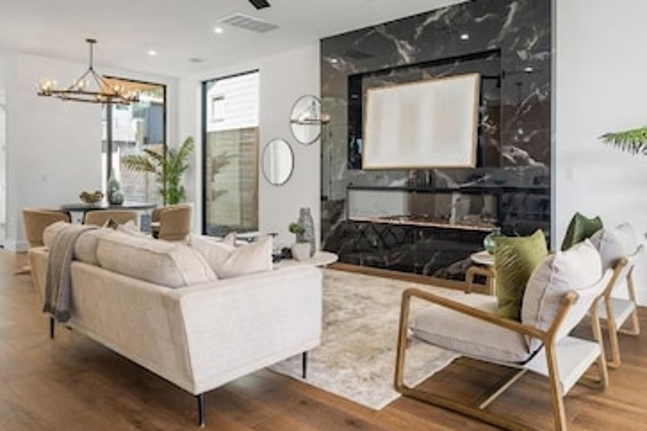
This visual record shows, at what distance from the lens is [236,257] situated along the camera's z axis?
2706mm

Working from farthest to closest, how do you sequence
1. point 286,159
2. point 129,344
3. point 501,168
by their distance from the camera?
point 286,159, point 501,168, point 129,344

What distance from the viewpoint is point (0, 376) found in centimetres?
314

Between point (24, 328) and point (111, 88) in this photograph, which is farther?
point (111, 88)

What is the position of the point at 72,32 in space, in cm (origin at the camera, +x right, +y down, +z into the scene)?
(-317, -236, 645)

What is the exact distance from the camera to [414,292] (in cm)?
253

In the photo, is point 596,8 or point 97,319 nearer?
point 97,319

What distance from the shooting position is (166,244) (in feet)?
8.93

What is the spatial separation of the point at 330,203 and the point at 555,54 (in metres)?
3.36

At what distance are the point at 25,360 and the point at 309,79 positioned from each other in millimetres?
4891

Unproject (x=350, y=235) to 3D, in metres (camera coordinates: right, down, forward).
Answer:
(0.38, 0.24, 6.37)

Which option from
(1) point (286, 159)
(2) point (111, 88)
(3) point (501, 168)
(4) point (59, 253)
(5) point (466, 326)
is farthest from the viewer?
(1) point (286, 159)

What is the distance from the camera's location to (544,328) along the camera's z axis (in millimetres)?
2084

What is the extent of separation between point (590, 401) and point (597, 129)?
2.75 meters

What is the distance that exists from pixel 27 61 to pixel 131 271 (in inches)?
257

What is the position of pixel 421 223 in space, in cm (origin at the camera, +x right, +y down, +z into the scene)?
(116, 8, 558)

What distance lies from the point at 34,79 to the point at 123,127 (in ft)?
4.99

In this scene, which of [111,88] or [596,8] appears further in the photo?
[111,88]

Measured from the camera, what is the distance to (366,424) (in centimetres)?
241

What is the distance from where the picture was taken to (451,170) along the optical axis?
5256 millimetres

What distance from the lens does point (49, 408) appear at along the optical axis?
2.72 meters

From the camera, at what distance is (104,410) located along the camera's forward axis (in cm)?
269

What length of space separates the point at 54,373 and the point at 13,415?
0.53m
